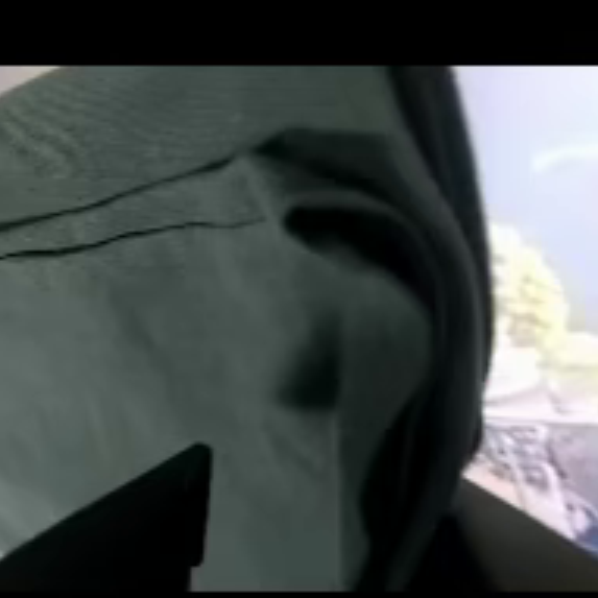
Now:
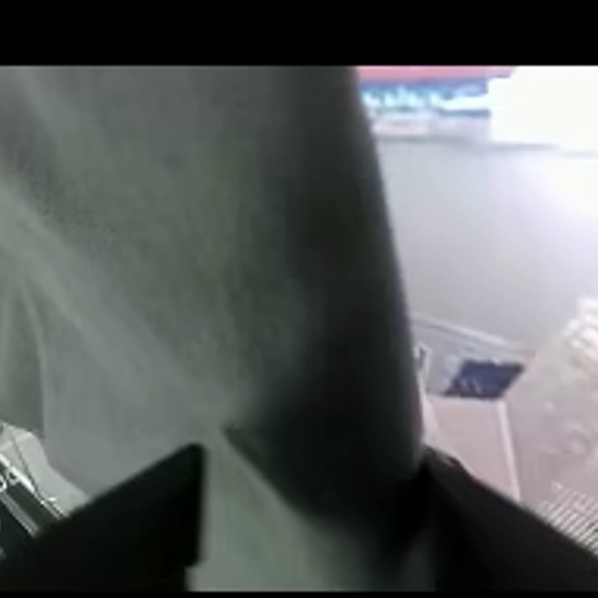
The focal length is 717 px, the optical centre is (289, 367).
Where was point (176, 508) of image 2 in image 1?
on the gripper
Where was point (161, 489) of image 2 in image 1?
on the gripper
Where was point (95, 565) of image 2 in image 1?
on the gripper
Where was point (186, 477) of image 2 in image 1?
on the gripper
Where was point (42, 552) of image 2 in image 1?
on the gripper
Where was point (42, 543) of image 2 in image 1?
on the gripper
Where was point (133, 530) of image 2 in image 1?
on the gripper
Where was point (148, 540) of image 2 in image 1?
on the gripper
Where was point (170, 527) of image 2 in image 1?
on the gripper
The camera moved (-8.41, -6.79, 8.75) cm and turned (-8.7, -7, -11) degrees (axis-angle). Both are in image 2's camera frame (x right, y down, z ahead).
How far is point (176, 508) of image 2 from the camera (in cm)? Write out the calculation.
In image 1: it moves with the camera, so can't triangulate
Depth ≈ 14.0 cm
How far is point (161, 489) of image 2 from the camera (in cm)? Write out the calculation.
In image 1: it moves with the camera, so can't triangulate
Depth ≈ 13.6 cm
